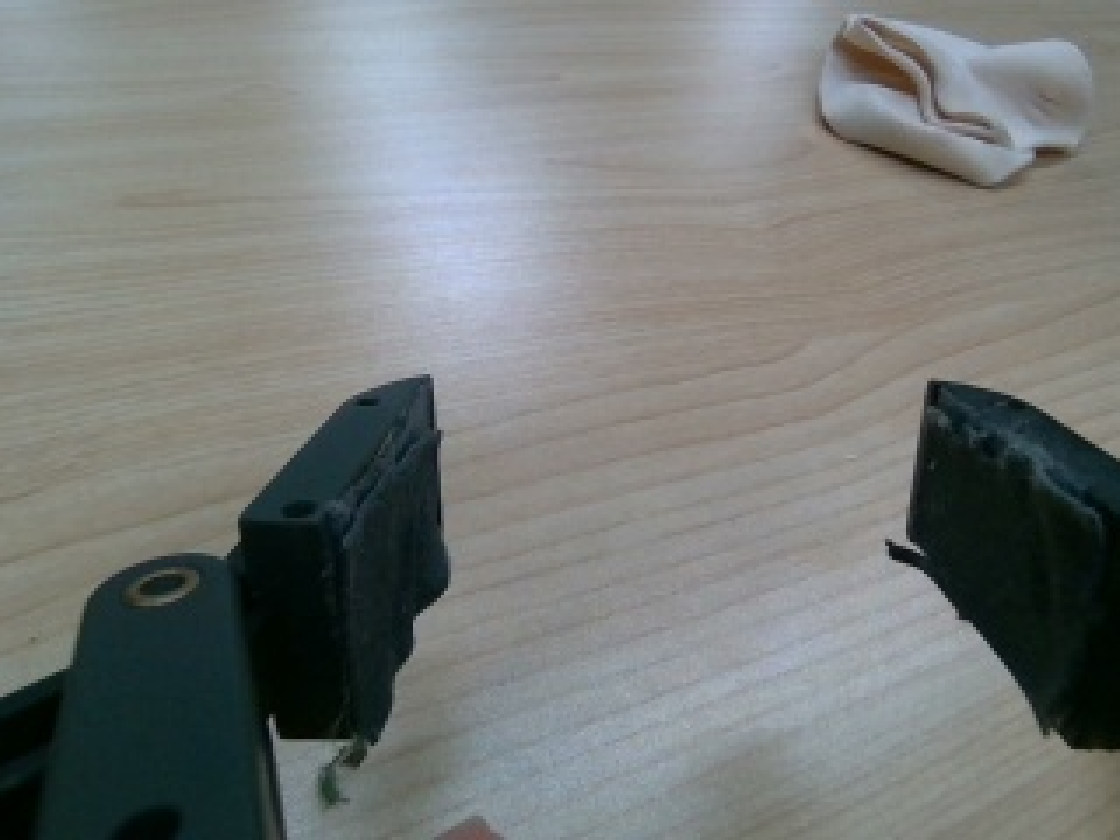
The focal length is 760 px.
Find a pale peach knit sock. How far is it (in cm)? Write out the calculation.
Pixel: (960, 103)
Opposite edges: (819, 85), (1086, 122)
Size in pixels = sqrt((1086 - 819)^2 + (122 - 85)^2) = 270 px
Physical size: about 10.3 cm
Depth = focal length * physical size / size in pixels = 760 * 10.3 / 270 = 29.0 cm
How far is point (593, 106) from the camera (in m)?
0.26
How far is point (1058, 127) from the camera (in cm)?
28.8
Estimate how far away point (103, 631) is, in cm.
6.1
